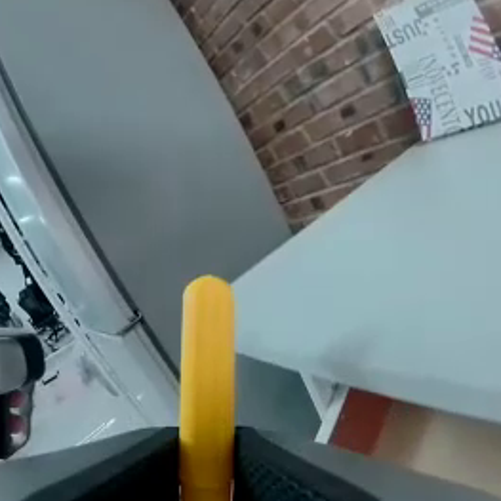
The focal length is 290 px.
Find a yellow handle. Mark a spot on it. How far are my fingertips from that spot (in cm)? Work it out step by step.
Where the fingertips would meet: at (192, 431), depth ~ 10.7 cm
Yellow handle: at (208, 353), depth ~ 10.6 cm
Ahead = object depth - fingertip depth = 10.6 - 10.7 = -0.1 cm
Right of the fingertips ~ 0.6 cm
Down from the fingertips ~ -3.2 cm
Total distance = sqrt(ahead**2 + right**2 + down**2) = sqrt((-0.1)**2 + 0.6**2 + (-3.2)**2) = 3.3 cm
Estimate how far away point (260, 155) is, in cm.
79.3
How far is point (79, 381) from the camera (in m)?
2.454
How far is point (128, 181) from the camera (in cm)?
52.7
